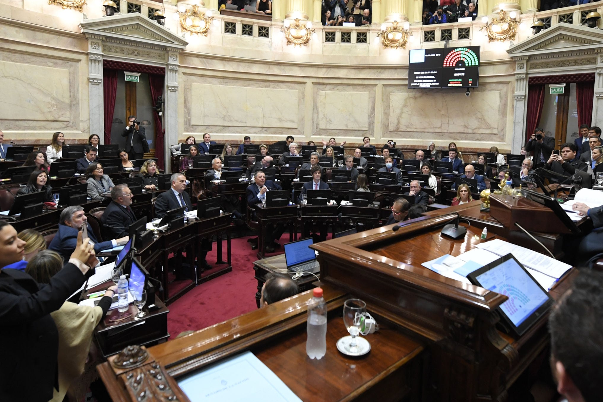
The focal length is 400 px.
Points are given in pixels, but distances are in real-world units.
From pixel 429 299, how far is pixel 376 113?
13.0 m

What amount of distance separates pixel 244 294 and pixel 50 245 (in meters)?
2.25

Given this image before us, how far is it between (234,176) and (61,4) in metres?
7.11

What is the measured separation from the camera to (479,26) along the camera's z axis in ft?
39.8

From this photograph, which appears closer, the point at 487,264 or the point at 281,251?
the point at 487,264

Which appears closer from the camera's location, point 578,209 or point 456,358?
point 456,358

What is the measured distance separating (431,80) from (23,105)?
38.1 ft

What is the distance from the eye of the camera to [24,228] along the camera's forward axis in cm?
551

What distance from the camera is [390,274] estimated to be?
1.88 m

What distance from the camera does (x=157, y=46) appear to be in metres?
12.7

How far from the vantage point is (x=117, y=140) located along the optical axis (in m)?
14.0

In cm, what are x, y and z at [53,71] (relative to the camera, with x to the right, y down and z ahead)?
(-650, -351, 1128)

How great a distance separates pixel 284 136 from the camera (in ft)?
47.7

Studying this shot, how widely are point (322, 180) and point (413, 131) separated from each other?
21.4 ft

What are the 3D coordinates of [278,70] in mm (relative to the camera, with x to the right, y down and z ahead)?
(-785, -4694, 14097)

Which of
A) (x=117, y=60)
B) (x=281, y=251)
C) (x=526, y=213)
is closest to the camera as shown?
(x=526, y=213)

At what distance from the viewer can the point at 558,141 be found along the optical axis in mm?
11684

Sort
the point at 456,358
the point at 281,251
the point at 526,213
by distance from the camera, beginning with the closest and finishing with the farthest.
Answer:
the point at 456,358, the point at 526,213, the point at 281,251

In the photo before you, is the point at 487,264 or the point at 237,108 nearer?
the point at 487,264

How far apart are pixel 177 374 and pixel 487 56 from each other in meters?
13.4

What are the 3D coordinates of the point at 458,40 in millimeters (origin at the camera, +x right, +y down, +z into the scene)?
(5366, -5491, 12515)

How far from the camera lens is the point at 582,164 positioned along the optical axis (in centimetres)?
642

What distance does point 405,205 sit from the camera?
5163 millimetres
